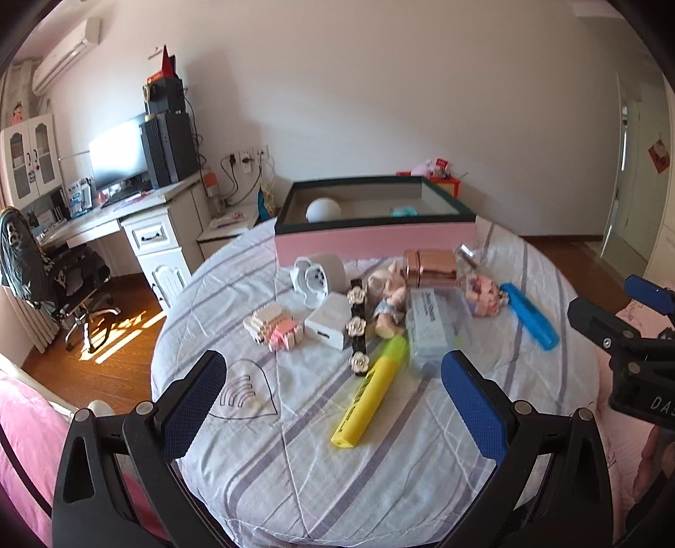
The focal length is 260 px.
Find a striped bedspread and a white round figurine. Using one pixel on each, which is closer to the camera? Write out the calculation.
Striped bedspread: at (263, 465), depth ≈ 13.8 cm
White round figurine: at (322, 210), depth ≈ 34.4 cm
Compare the depths: 13.8 < 34.4
Closer to the camera: striped bedspread
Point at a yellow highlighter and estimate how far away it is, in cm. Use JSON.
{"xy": [376, 383], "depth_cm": 17.2}
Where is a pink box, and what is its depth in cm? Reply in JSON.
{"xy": [366, 231], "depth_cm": 32.7}
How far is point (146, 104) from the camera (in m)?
0.824
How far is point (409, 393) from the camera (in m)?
0.180
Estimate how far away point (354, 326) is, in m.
0.209
